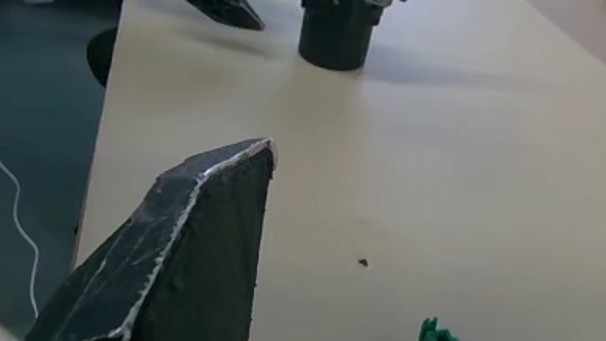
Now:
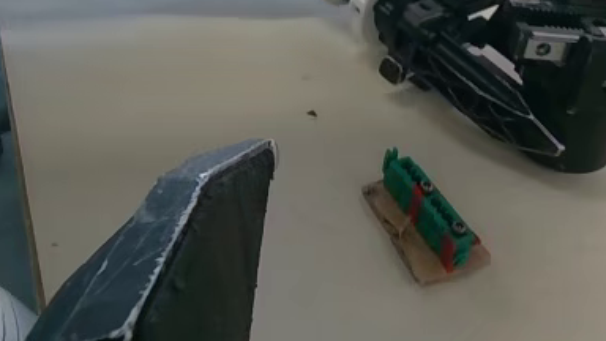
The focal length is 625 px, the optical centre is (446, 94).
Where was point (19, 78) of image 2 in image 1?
[97, 188]
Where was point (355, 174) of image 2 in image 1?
out of view
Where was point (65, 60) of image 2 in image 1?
[142, 176]
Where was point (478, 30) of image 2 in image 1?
moved
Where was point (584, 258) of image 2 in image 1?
out of view
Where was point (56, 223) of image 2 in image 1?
out of view
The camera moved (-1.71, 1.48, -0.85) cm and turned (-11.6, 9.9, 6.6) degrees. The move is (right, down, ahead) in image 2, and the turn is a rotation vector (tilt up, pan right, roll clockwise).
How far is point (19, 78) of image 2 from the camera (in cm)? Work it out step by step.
In image 1: (97, 188)
Lens distortion: too large to triangulate
Depth by eye ≈ 24.0 cm
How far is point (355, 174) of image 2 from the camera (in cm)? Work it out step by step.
In image 1: out of view, so can't triangulate
Depth by eye ≈ 24.3 cm
